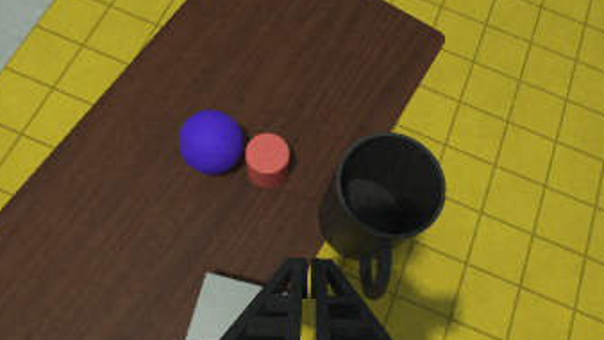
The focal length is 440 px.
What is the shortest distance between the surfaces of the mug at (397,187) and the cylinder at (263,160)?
39 mm
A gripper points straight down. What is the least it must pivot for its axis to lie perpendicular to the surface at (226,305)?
0 deg
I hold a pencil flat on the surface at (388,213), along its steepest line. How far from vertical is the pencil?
89 deg
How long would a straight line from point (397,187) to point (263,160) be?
117 mm
